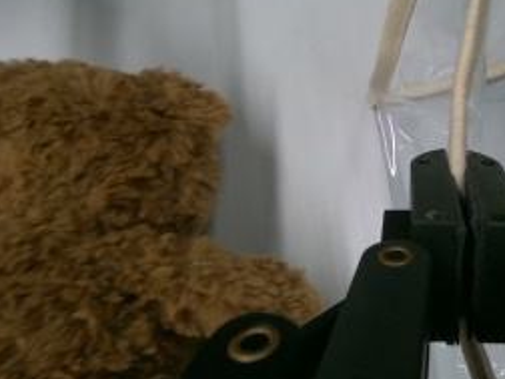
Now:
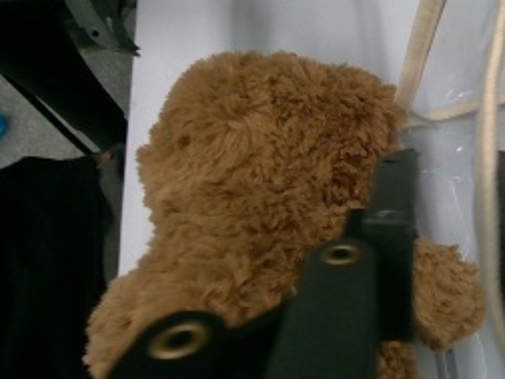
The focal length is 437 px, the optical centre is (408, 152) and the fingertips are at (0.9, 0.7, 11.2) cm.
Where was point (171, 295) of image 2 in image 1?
out of view
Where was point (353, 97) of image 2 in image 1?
[146, 111]
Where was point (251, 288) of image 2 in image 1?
out of view
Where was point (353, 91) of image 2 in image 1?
[148, 104]
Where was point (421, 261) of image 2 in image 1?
[204, 283]
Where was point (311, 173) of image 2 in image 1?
[80, 201]
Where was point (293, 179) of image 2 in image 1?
[54, 210]
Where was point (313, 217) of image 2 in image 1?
[73, 252]
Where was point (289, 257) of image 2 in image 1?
[20, 305]
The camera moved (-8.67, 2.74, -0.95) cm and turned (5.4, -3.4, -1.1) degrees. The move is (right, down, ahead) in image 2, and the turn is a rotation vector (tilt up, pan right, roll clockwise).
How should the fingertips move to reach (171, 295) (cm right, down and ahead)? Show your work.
Same point in image 1: out of view, so can't triangulate
Depth ≈ 15.6 cm
Right of the camera ≈ -8.6 cm
Down from the camera ≈ 5.2 cm
Offset = (right, down, depth) - fingertips = (-8.6, 5.2, 15.6) - (0.9, 0.7, 11.2) = (-9.5, 4.5, 4.4) cm
Would closing now pinch that exact spot? no
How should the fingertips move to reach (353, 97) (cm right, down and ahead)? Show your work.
Same point in image 1: (146, 111)
Lens distortion: small
Corrected for the turn = (146, 111) rotated by (-5.4, 3.4, 1.1) degrees = (182, 148)
Shift in x = 182 - 353 = -171 px
Pixels from centre = 182 - 408 = -226 px
Depth = (focal length × move right - pixels from centre × move ahead) / shift = (437 × (-8.67) - (-226) × (-0.95)) / (-171) = (-3788.79 - 214.7) / (-171) = -4003.49 / (-171) = 23.4 cm
Right of the camera = (x - centre x) × depth / focal length = (353 - 408) × 23.4 / 437 = -2.9 cm
Down from the camera = (y - centre y) × depth / focal length = (97 - 152) × 23.4 / 437 = -2.9 cm
Offset = (right, down, depth) - fingertips = (-2.9, -2.9, 23.4) - (0.9, 0.7, 11.2) = (-3.8, -3.6, 12.2) cm
Would closing now pinch that exact spot? no
